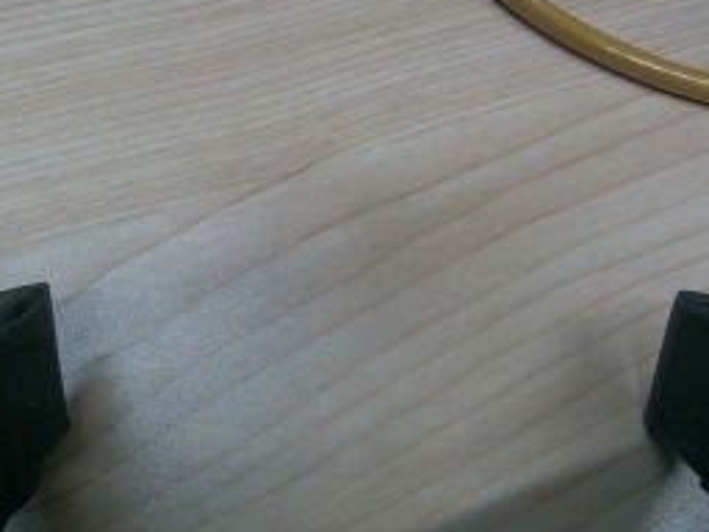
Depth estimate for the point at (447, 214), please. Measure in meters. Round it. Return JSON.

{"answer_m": 0.12}

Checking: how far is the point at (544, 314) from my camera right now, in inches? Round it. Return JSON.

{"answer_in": 4}

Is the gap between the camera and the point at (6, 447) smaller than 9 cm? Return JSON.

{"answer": true}

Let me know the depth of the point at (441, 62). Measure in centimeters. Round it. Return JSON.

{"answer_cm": 14}

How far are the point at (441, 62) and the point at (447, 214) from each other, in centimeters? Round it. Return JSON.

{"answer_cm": 4}

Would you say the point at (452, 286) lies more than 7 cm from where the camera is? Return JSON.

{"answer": true}

